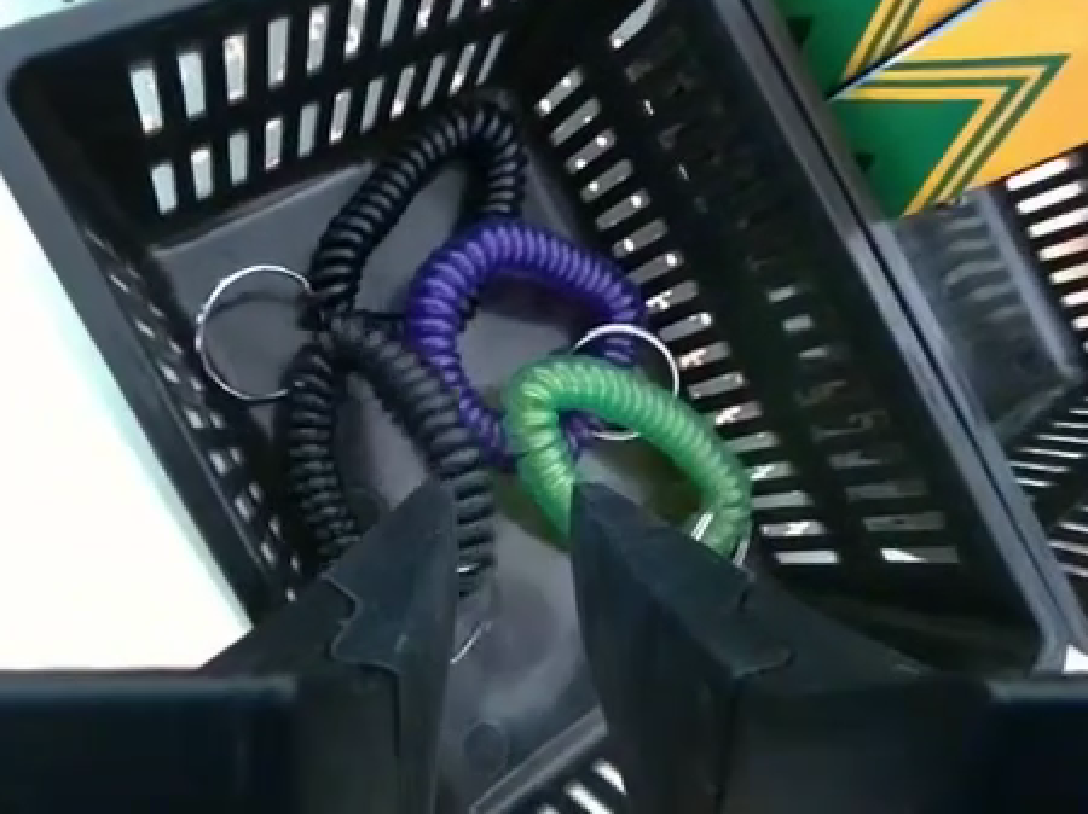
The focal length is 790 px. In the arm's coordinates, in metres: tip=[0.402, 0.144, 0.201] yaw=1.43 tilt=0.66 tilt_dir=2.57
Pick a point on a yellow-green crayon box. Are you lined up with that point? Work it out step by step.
Yellow-green crayon box: at (1081, 51)
Going straight down, the gripper lands at: (312, 559)
Gap right in the image ≈ 0.074 m
Gap up in the image ≈ 0.066 m
Image right, in the arm's axes = (cos(yaw), sin(yaw)) = (cos(1.43), sin(1.43)) = (0.140, 0.990)
Image up, in the arm's axes = (-sin(yaw), cos(yaw)) = (-0.990, 0.140)
Move = gap right × image right + gap up × image up = 0.074 × (0.140, 0.990) + 0.066 × (-0.990, 0.140) = (-0.055, 0.082) m
New position = tip + move = (0.402, 0.144) + (-0.055, 0.082) = (0.347, 0.226) m
Length of the move = √((-0.055)² + 0.082²) = 0.099 m
Lined up (within 0.02 m)? 0.099 ≥ 0.02, so no
